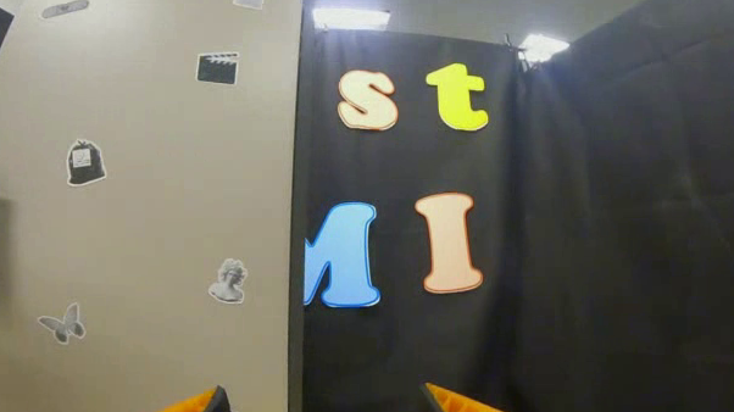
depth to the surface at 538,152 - 107.3 centimetres
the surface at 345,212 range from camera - 100.9 centimetres
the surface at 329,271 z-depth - 96.3 centimetres
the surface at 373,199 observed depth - 103.0 centimetres
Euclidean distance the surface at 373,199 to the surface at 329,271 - 24.4 centimetres
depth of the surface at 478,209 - 105.9 centimetres
